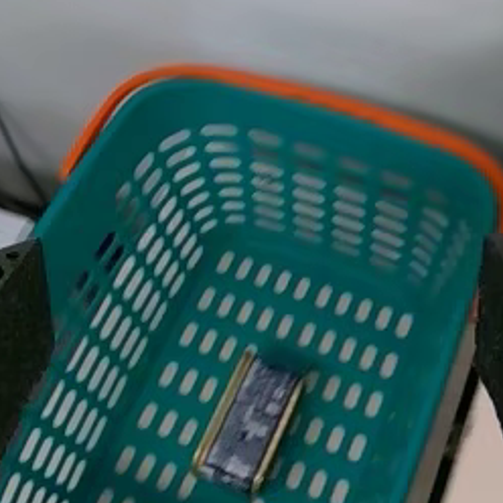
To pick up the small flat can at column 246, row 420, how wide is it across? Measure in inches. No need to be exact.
Something like 2 inches.
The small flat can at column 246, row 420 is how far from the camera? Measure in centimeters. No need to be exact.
Its depth is about 58 centimeters.
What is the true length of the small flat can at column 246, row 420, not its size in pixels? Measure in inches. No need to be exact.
I'd say 4 inches.
